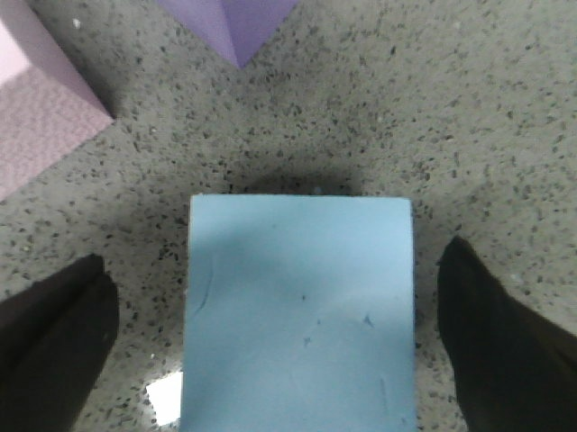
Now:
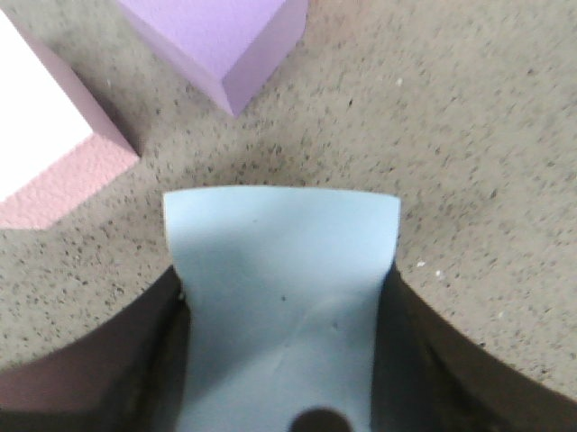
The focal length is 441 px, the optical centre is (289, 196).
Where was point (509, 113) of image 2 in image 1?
out of view
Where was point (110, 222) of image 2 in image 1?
[72, 203]
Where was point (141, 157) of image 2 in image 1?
[115, 118]
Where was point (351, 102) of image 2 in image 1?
[393, 50]
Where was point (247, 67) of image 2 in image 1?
out of view
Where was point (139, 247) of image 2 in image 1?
[109, 237]
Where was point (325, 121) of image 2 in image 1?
[358, 74]
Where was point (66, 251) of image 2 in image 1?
[11, 241]
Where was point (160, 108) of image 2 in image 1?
[141, 56]
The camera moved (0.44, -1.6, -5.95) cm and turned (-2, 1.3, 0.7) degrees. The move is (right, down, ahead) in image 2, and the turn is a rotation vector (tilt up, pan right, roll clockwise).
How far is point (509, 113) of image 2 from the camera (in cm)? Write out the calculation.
In image 1: out of view, so can't triangulate
Depth ≈ 24.4 cm
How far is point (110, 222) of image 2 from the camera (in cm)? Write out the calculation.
In image 1: (72, 203)
Lens distortion: small
Without the rotation = (72, 203) rotated by (2, -1.3, -0.7) degrees = (59, 190)
Shift in x = 59 - 110 = -51 px
Pixels from centre = 59 - 289 = -230 px
Depth = (focal length · move right - pixels from centre · move ahead) / shift = (441 · 0.44 - (-230) · (-5.95)) / (-51) = (194.04 - 1368.5) / (-51) = -1174.46 / (-51) = 23.0 cm
